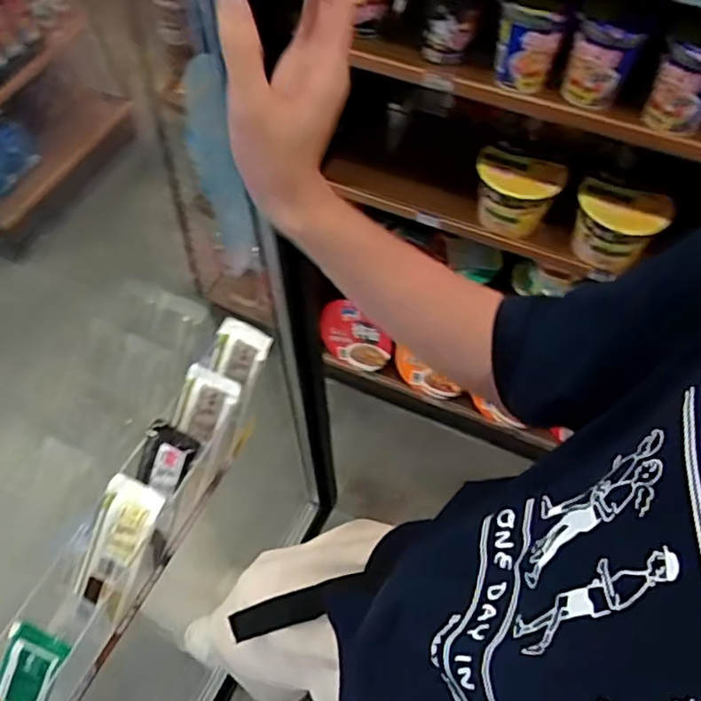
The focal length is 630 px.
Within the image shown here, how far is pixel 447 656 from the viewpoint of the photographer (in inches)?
14.03

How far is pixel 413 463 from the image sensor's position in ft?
5.22

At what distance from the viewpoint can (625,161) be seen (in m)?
1.11

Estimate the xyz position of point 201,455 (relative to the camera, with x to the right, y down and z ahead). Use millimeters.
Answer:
(-125, 88, 527)

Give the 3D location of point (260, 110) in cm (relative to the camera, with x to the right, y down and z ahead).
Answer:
(-5.0, -13.3, 34.9)

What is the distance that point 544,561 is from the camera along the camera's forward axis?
329 mm

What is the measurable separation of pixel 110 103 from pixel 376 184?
1.35m

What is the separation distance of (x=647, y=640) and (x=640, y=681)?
0.050ft

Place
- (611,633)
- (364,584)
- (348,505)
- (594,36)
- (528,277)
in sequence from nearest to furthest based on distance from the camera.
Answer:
(611,633)
(364,584)
(594,36)
(528,277)
(348,505)

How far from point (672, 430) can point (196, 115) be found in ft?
3.65

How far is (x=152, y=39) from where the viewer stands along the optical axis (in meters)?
1.09

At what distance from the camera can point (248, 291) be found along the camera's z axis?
5.350 feet

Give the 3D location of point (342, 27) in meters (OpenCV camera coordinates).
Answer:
(-0.004, -0.166, 0.324)

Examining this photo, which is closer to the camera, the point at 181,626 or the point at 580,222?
the point at 580,222

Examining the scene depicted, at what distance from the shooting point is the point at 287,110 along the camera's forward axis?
35.3 cm

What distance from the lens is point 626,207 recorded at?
950 mm

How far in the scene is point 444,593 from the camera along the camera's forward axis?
1.325 feet

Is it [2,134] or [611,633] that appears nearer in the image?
[611,633]

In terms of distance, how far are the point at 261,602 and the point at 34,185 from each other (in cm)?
169.6

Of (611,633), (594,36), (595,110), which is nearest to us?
(611,633)

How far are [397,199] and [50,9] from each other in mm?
1298

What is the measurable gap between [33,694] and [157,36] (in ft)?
3.33

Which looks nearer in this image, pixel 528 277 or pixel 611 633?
pixel 611 633
